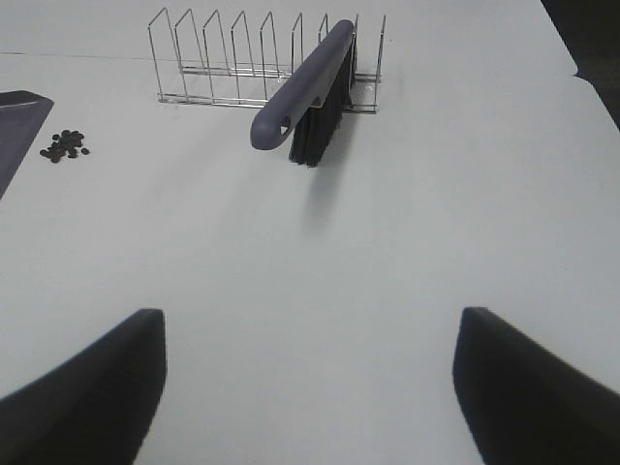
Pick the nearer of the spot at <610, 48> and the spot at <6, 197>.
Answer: the spot at <6, 197>
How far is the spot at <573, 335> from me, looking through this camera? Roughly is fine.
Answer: ~41 centimetres
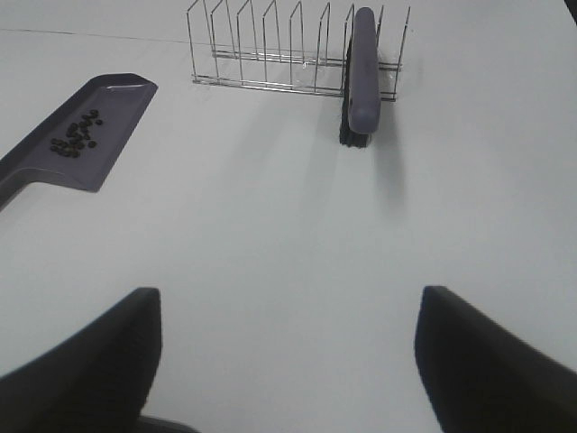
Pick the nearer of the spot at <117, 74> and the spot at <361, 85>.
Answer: the spot at <361, 85>
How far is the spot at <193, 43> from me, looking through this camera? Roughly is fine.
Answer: ~74 centimetres
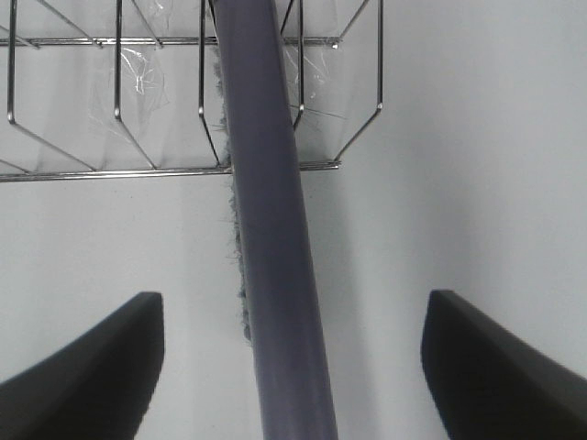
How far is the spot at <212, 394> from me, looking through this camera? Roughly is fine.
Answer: ~29 centimetres
